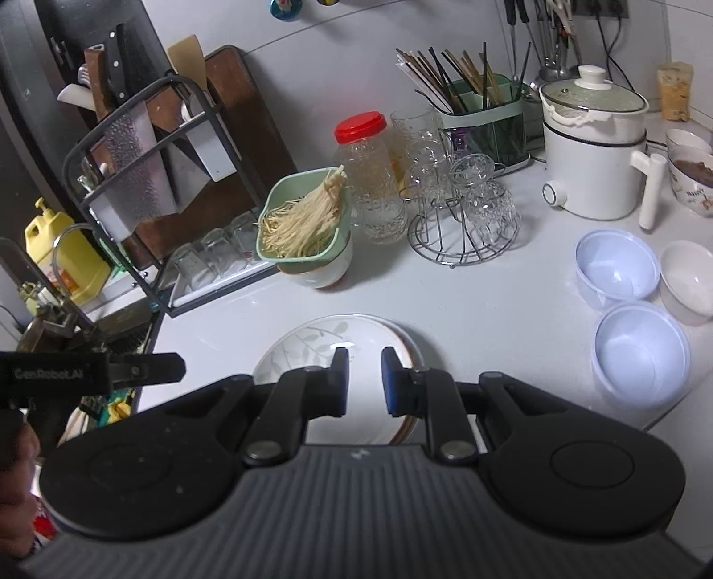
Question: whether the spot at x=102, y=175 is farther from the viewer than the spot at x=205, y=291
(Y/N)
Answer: N.

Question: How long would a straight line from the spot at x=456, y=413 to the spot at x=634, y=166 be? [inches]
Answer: 18.2

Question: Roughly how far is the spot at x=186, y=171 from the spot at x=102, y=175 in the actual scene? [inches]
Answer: 6.6

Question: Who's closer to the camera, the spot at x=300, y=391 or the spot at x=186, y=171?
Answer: spot at x=300, y=391

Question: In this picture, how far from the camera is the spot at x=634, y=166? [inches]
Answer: 12.4

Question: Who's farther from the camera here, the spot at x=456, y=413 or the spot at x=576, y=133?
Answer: spot at x=576, y=133

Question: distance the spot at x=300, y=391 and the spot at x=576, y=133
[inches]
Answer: 17.7

